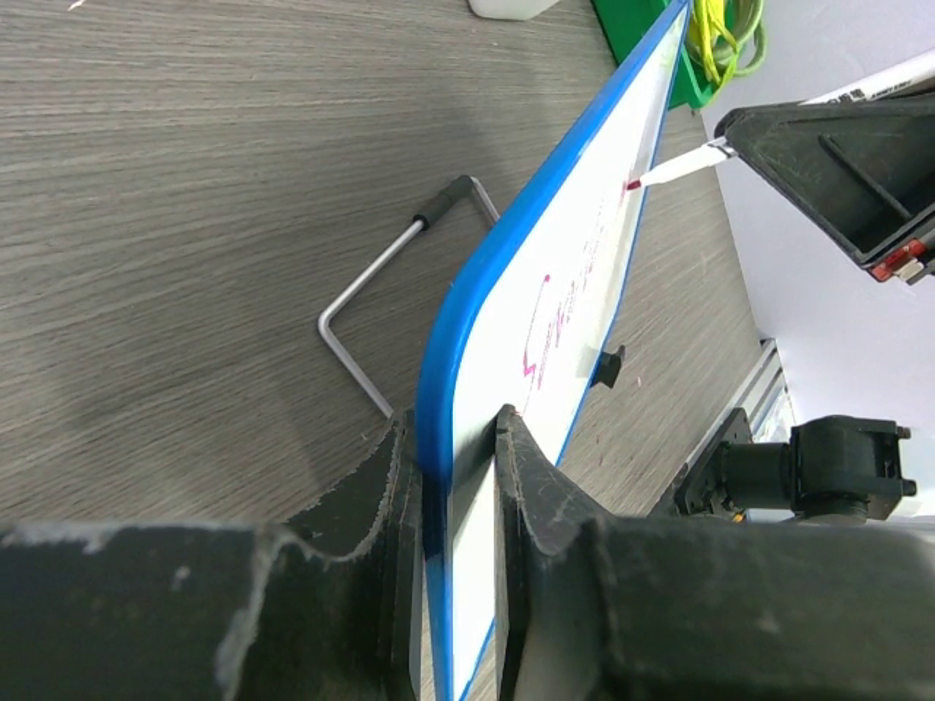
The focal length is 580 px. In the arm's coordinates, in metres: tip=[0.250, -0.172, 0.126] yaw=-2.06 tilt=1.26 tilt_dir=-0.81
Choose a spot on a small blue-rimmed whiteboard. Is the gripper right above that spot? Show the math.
Small blue-rimmed whiteboard: pixel (528, 313)
Where the gripper would land: (252, 450)
Gap right in the picture ≈ 0.003 m
Gap up in the picture ≈ 0.026 m
Picture right, in the arm's axes = (cos(yaw), sin(yaw)) = (cos(-2.06), sin(-2.06)) = (-0.470, -0.883)
Picture up, in the arm's axes = (-sin(yaw), cos(yaw)) = (0.883, -0.470)
Move = gap right · picture right + gap up · picture up = 0.003 · (-0.470, -0.883) + 0.026 · (0.883, -0.470) = (0.022, -0.015) m
Goal = tip + move = (0.250, -0.172) + (0.022, -0.015) = (0.272, -0.187) m
Length of the move = √(0.022² + (-0.015)²) = 0.027 m
Lined up (within 0.02 m)? 0.027 ≥ 0.02, so no
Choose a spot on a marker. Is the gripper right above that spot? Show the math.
Marker: pixel (900, 72)
Where the gripper would land: (252, 450)
Gap right in the picture ≈ 0.163 m
Gap up in the picture ≈ 0.150 m
Picture right, in the arm's axes = (cos(yaw), sin(yaw)) = (cos(-2.06), sin(-2.06)) = (-0.470, -0.883)
Picture up, in the arm's axes = (-sin(yaw), cos(yaw)) = (0.883, -0.470)
Move = gap right · picture right + gap up · picture up = 0.163 · (-0.470, -0.883) + 0.150 · (0.883, -0.470) = (0.056, -0.214) m
Goal = tip + move = (0.250, -0.172) + (0.056, -0.214) = (0.306, -0.386) m
Length of the move = √(0.056² + (-0.214)²) = 0.221 m
Lined up (within 0.02 m)? 0.221 ≥ 0.02, so no
